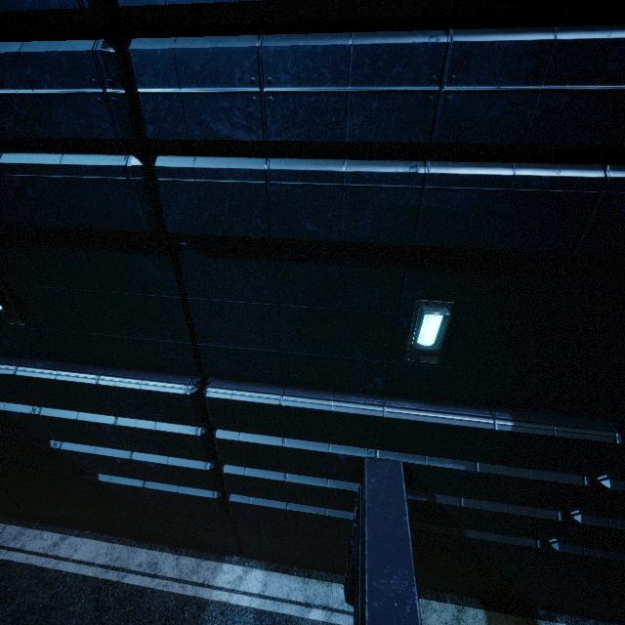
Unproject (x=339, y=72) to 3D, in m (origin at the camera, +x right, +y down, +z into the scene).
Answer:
(0.22, -1.98, 2.58)

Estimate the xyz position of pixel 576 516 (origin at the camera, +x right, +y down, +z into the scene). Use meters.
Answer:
(4.28, 3.30, 5.07)

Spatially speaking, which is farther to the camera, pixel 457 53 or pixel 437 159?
pixel 437 159

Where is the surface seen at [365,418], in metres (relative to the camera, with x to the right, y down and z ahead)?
(0.77, 1.53, 4.52)

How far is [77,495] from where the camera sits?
745 centimetres

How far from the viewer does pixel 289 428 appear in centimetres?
486

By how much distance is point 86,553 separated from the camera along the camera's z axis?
7973 millimetres

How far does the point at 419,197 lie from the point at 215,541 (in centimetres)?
882

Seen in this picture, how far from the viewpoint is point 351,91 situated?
2.63m

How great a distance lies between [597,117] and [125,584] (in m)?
11.6

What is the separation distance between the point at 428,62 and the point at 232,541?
30.9 ft

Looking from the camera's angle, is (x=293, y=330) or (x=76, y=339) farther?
(x=76, y=339)

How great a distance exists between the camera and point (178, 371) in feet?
16.0

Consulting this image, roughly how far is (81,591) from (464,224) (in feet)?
36.0

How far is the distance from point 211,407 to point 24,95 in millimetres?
4209

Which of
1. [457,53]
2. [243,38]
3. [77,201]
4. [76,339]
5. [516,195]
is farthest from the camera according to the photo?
[76,339]

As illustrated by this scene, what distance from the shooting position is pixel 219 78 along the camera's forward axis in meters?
2.72

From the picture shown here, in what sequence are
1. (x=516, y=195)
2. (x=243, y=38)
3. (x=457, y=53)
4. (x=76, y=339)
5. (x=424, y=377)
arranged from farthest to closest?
1. (x=76, y=339)
2. (x=424, y=377)
3. (x=516, y=195)
4. (x=243, y=38)
5. (x=457, y=53)

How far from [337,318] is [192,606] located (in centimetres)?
789

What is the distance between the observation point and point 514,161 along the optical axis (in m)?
2.90

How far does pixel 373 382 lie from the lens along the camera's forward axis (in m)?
4.44

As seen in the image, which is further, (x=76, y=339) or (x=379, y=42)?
(x=76, y=339)

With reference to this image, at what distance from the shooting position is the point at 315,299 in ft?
12.8
